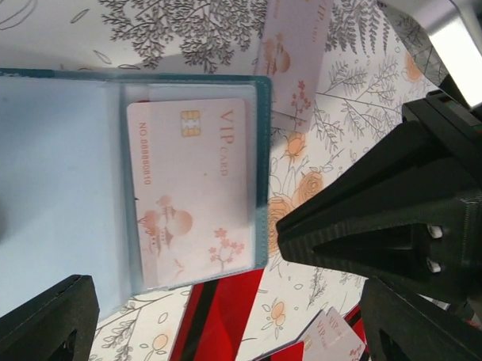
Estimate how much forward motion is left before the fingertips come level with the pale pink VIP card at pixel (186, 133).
7.3cm.
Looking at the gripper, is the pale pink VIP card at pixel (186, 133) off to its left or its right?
Left.
